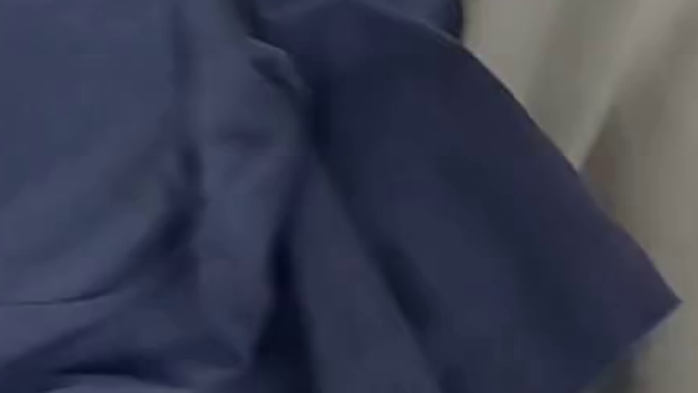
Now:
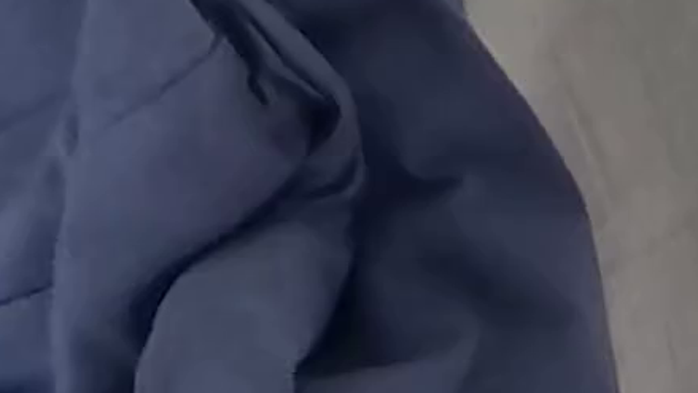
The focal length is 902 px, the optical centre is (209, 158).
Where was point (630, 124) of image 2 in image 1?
out of view
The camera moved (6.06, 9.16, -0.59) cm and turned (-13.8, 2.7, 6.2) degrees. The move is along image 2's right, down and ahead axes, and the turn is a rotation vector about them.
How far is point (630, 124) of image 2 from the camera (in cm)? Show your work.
In image 1: out of view, so can't triangulate
Depth: about 15.6 cm
